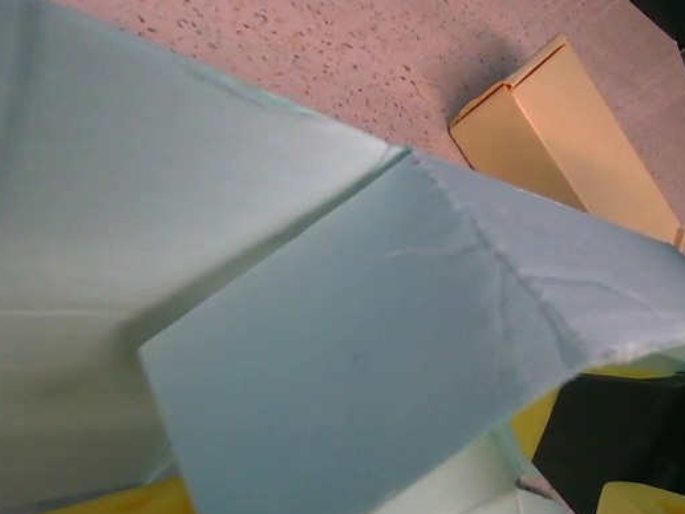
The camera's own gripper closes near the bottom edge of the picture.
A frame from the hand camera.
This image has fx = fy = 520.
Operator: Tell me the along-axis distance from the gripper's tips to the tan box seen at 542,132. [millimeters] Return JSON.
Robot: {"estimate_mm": 207}
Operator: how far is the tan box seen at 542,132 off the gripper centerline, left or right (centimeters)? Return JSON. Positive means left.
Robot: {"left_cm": -6.9}
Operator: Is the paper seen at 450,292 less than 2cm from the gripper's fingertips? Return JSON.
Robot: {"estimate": false}
